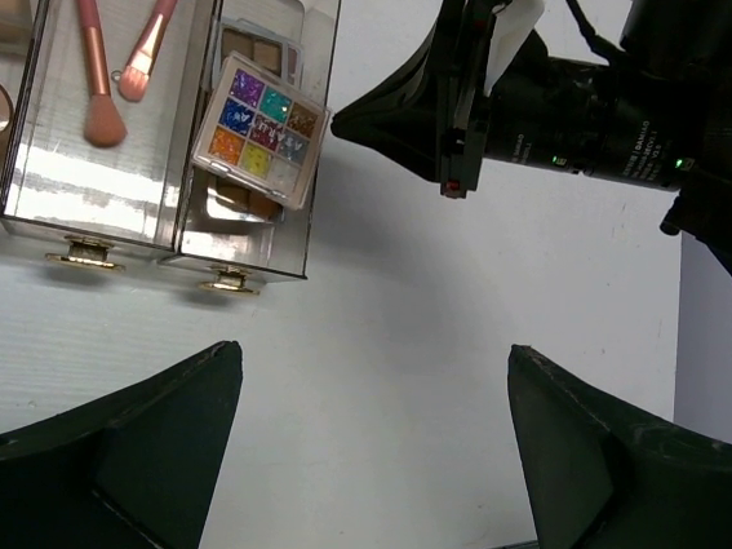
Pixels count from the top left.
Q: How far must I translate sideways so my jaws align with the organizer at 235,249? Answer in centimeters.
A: left: 10.0cm
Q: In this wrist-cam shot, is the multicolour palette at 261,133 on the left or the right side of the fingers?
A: left
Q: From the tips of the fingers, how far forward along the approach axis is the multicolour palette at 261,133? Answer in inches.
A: around 7.4in
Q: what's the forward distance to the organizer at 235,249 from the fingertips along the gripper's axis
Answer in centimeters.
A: around 15.8cm
